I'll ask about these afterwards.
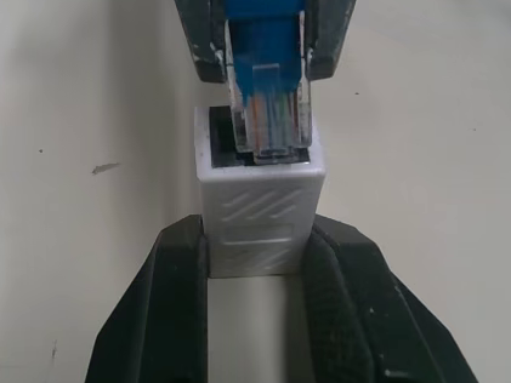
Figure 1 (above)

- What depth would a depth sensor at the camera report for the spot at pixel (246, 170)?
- Looks like 7.6 centimeters.
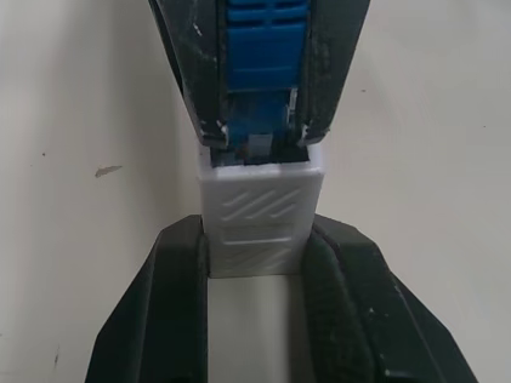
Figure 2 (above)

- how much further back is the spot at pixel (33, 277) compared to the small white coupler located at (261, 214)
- 2.0 centimeters behind.
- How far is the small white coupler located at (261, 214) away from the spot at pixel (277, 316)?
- ~2.6 centimeters
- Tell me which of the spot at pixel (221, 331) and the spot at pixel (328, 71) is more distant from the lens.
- Farther: the spot at pixel (221, 331)
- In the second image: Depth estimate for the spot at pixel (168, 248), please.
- Roughly 7.7 centimeters.
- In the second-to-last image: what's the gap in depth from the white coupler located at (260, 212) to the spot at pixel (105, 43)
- 7.0 centimeters behind.
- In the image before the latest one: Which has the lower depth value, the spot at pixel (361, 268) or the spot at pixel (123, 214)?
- The spot at pixel (361, 268) is closer.
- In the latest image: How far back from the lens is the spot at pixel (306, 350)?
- It's about 9.3 centimeters away.
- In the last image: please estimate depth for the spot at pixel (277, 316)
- Roughly 9.6 centimeters.
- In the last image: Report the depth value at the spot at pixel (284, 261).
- Depth: 9.5 centimeters.
